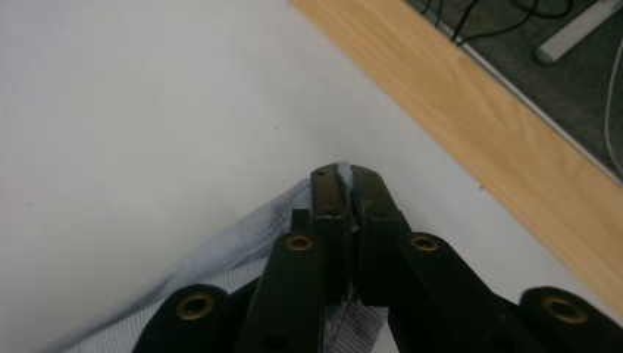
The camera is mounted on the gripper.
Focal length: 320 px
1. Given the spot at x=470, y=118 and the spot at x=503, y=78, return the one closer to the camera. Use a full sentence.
Checking the spot at x=470, y=118 against the spot at x=503, y=78, the one with less depth is the spot at x=470, y=118.
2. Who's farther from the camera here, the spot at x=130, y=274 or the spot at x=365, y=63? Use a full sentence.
Depth comparison of the spot at x=130, y=274 and the spot at x=365, y=63: the farther is the spot at x=365, y=63.
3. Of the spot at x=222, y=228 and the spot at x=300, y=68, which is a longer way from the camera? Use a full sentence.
Of the spot at x=222, y=228 and the spot at x=300, y=68, the one farther from the camera is the spot at x=300, y=68.
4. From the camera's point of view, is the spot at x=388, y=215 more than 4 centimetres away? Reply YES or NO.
YES.
